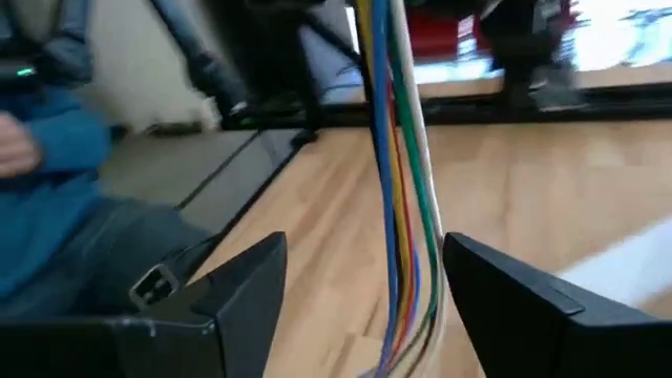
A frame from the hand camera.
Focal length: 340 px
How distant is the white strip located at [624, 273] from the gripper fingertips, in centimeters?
I estimate 29.6cm.

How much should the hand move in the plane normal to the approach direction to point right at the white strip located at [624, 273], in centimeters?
Move the gripper 23.2cm to the right and 11.1cm down.

